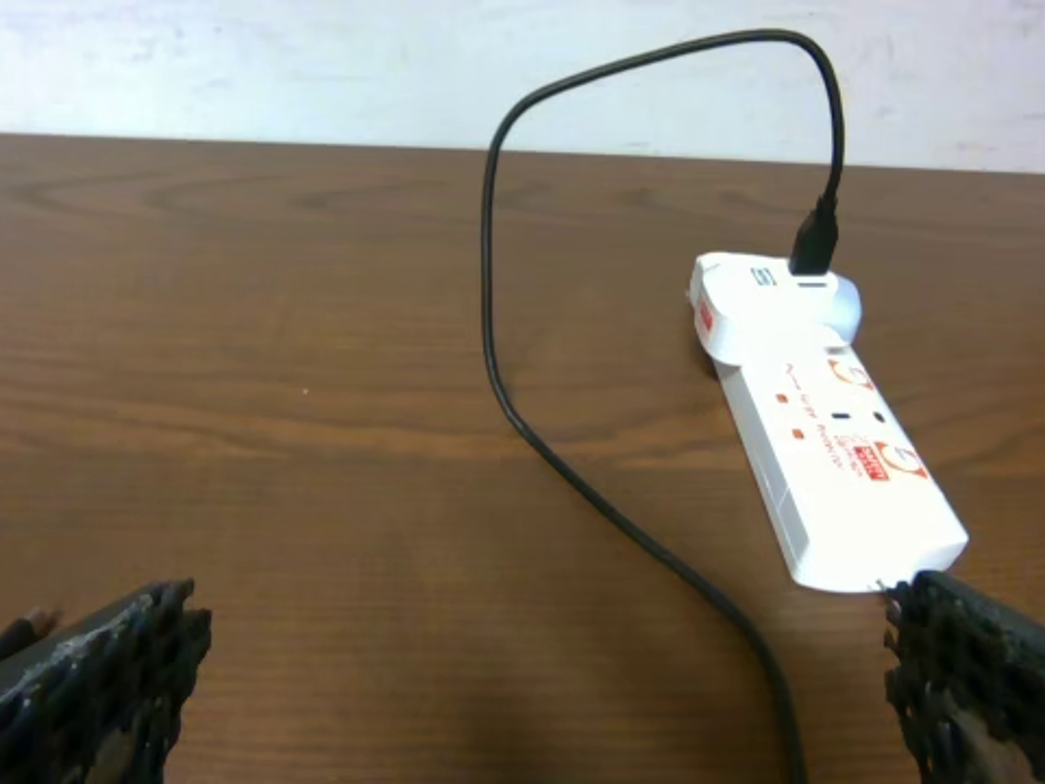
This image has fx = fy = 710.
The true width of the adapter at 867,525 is 5.7 cm.
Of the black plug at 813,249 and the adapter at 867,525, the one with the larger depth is the black plug.
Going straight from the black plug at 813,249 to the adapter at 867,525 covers 12.8 cm.
